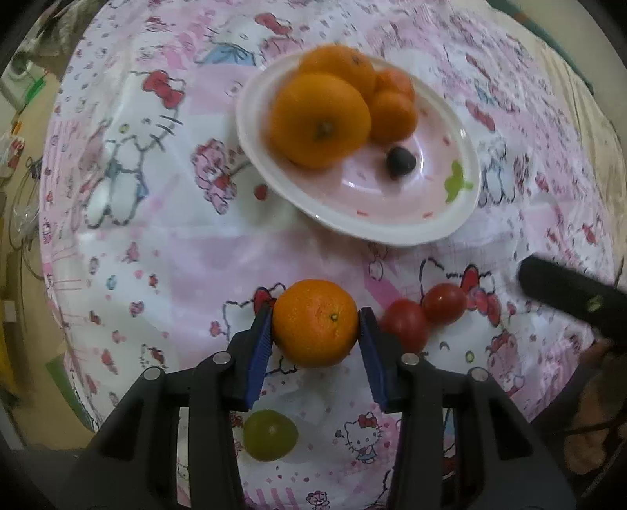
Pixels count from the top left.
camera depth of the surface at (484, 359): 14.1 cm
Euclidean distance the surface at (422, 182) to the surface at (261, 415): 19.6 cm
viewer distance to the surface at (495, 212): 17.8 cm
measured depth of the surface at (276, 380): 12.2 cm
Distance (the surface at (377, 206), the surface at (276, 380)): 12.8 cm
